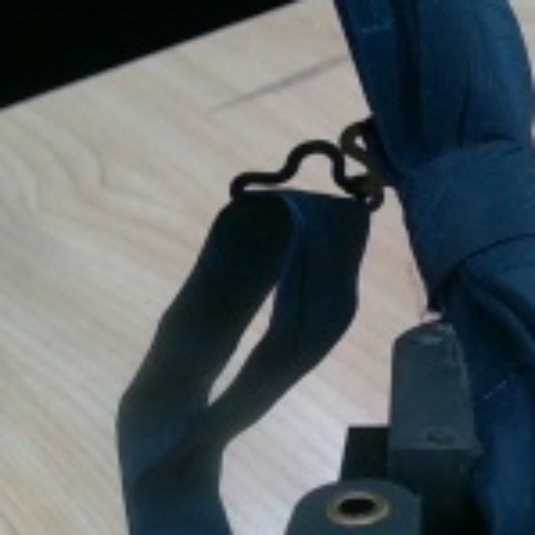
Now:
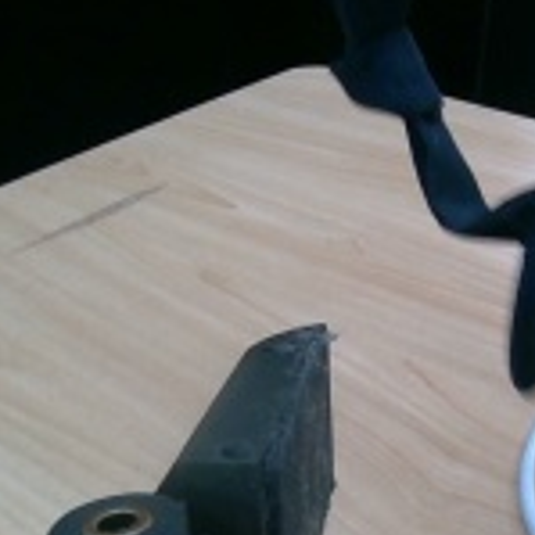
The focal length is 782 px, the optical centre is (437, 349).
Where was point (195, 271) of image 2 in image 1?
hidden
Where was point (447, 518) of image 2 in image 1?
out of view
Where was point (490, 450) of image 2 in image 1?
out of view
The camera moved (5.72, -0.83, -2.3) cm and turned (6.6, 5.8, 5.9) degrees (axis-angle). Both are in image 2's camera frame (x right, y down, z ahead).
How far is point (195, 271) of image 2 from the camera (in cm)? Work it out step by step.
Match in image 1: hidden, so can't triangulate
Depth ≈ 36.3 cm
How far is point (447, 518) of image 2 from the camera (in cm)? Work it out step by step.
Match in image 1: out of view, so can't triangulate
Depth ≈ 24.8 cm
